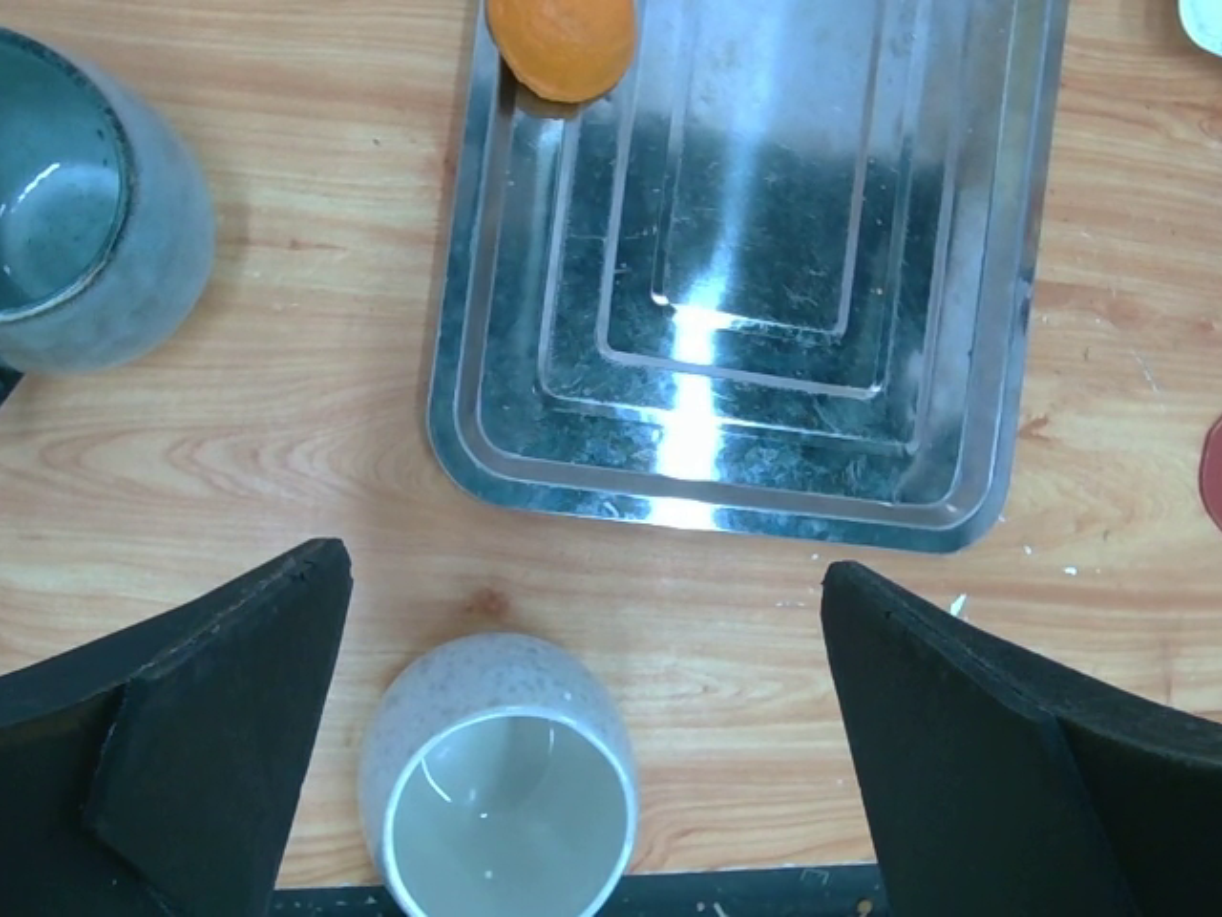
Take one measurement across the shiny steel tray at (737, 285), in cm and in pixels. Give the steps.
True size ≈ 25.8 cm
Edge pixels: (452, 216), (1031, 281)
Apparent size = √((1031 - 452)² + (281 - 216)²) = 583 px
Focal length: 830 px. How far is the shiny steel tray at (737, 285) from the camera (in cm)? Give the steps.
Distance from the camera = focal length · true size / apparent size = 830 · 25.8 / 583 = 36.7 cm
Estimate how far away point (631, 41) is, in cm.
31.9
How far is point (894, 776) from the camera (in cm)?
11.2
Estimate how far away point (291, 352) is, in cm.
31.6
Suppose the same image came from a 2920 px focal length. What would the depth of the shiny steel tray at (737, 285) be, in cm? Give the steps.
Distance from the camera = focal length · true size / apparent size = 2920 · 25.8 / 583 = 129.2 cm
